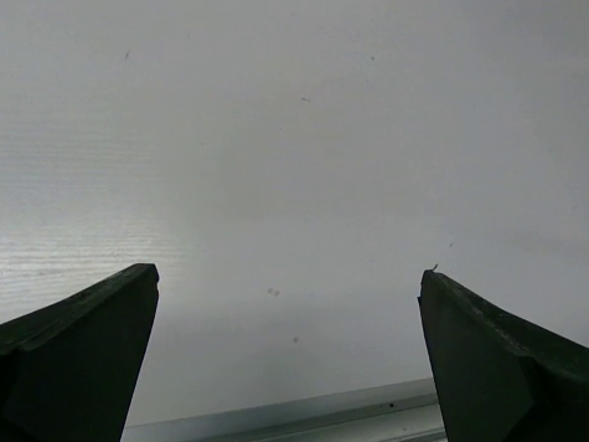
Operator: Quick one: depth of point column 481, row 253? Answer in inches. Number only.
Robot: 17.0
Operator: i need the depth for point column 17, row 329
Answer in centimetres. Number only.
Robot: 9.3
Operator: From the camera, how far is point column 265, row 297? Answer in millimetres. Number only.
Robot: 373
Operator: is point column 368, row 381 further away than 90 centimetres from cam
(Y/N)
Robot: N
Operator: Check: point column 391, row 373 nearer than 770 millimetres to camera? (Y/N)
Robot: Y
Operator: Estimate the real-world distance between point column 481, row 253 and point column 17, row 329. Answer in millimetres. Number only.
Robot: 404
